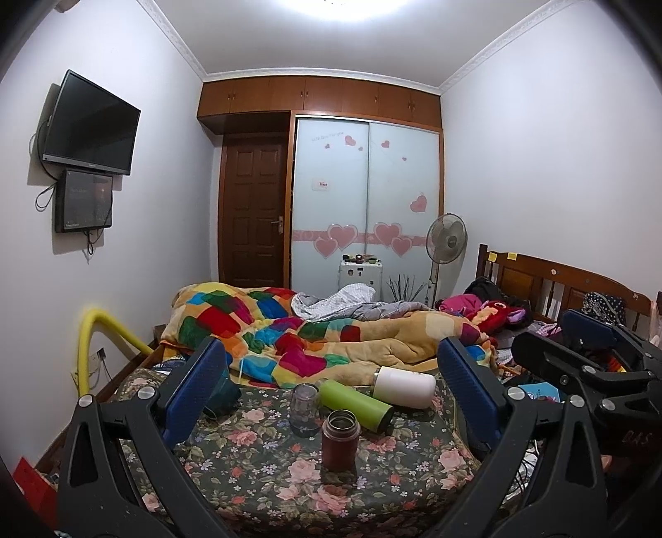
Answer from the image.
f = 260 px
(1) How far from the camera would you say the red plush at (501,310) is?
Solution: 1070 millimetres
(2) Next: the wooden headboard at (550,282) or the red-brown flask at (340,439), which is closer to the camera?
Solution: the red-brown flask
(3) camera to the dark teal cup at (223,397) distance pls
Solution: 452 millimetres
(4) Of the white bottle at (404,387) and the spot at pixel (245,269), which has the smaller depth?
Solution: the white bottle at (404,387)
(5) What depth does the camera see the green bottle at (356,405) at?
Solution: 455 millimetres
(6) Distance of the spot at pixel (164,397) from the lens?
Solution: 74 millimetres
